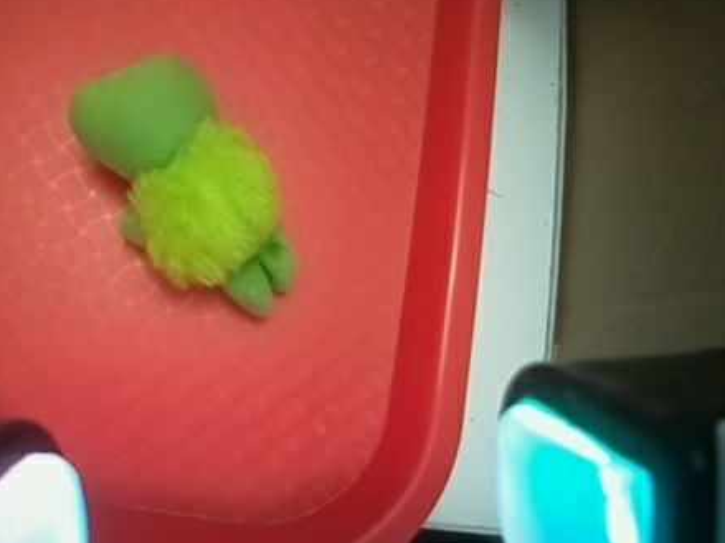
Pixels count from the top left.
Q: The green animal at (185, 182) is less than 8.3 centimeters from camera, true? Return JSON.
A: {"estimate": false}
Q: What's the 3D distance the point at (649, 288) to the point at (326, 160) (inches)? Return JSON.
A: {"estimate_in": 4.2}
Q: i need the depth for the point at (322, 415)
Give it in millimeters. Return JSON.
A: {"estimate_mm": 164}
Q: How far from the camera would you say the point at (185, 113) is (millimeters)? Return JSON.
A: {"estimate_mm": 127}
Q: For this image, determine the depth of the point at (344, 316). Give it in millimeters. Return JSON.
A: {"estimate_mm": 171}
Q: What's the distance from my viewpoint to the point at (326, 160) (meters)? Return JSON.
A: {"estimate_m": 0.175}
